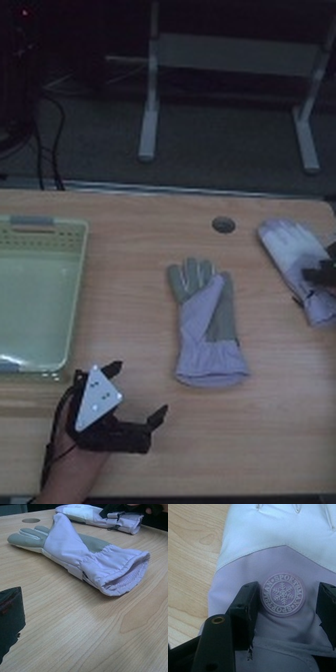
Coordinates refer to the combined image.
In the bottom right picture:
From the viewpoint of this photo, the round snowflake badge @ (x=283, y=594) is 95mm away.
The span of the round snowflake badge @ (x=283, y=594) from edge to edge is 26mm.
